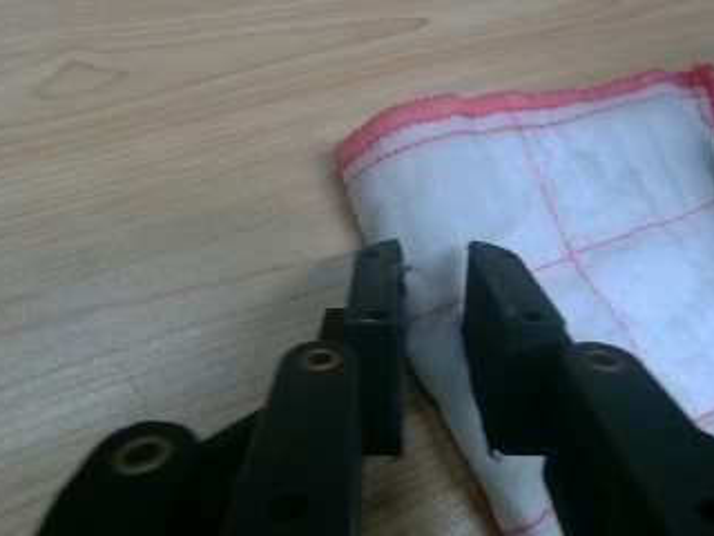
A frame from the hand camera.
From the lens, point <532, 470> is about 85 millimeters away.
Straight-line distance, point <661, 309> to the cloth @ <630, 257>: 14 millimeters.
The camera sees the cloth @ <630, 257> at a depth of 113 millimeters.
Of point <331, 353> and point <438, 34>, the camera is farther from point <438, 34>.
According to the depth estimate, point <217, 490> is 63 millimeters from the camera.
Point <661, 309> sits 105 millimeters from the camera.
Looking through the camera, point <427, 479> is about 99 millimeters away.
